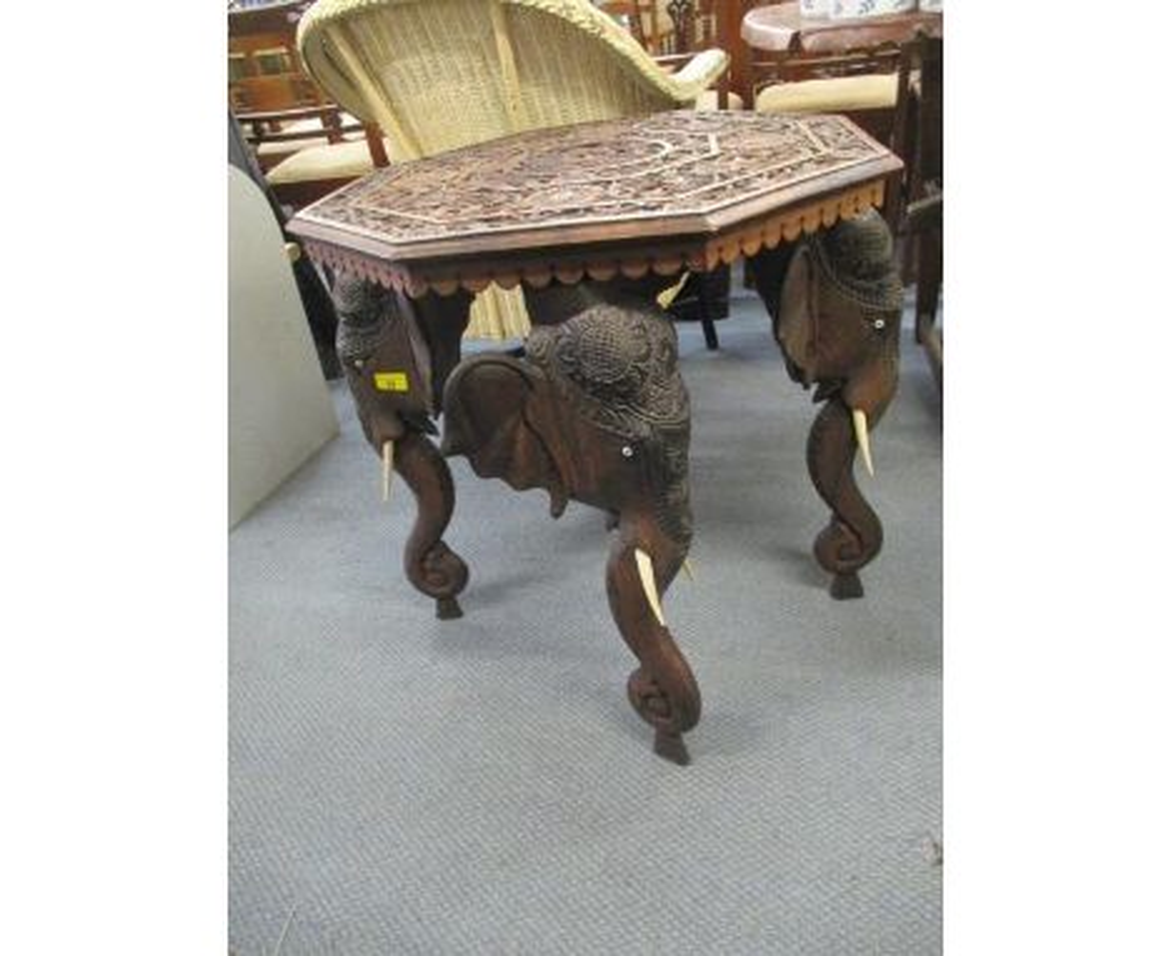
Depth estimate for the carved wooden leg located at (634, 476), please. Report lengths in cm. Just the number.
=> 108
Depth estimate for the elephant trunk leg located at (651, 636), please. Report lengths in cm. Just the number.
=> 115
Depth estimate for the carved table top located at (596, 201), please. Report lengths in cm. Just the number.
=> 103
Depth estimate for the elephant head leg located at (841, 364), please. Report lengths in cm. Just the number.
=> 126
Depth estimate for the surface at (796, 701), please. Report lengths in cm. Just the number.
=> 129
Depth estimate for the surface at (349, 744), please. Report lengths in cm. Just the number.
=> 133
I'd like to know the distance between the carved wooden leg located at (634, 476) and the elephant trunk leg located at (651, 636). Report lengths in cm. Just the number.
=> 18
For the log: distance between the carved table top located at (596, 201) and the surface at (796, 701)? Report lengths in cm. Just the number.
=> 62
